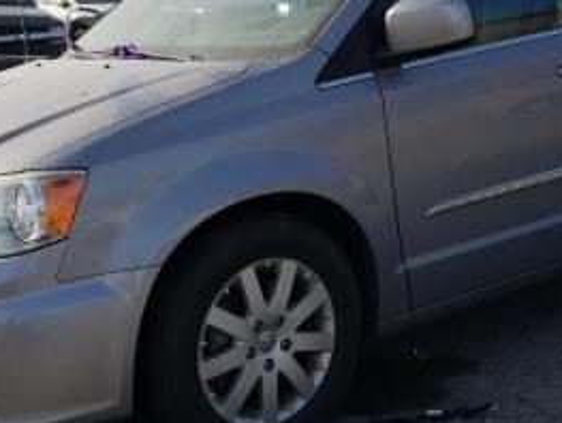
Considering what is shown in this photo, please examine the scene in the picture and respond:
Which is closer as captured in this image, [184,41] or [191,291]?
[191,291]

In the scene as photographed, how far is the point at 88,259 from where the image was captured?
3.11 m

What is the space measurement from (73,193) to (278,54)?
3.01 feet

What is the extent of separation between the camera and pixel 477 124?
3.85 meters

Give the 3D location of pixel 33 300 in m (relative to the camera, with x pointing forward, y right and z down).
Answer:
(3.07, -0.69, 0.24)

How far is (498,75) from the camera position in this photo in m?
3.91

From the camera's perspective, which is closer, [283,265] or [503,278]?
[283,265]

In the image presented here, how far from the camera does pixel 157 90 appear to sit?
138 inches

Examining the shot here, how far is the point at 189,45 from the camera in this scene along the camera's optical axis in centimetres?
406

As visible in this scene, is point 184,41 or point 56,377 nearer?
point 56,377

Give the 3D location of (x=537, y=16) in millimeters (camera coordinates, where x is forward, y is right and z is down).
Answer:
(4118, 999, -761)

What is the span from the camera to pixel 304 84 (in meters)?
3.51

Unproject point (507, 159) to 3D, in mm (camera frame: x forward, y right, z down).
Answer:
(3959, 840, -194)

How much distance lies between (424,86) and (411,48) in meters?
0.19

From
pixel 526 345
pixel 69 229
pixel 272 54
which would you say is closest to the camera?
pixel 69 229

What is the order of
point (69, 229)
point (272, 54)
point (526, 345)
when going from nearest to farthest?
point (69, 229) < point (272, 54) < point (526, 345)

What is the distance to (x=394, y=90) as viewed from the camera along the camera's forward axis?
3.66 meters

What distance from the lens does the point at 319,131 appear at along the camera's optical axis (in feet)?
11.5

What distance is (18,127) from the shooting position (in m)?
3.41

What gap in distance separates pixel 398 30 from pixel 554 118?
0.88 meters

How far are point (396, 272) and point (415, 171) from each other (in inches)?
14.0

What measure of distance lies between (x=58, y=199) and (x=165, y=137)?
370mm

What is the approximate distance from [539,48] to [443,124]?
0.60 metres
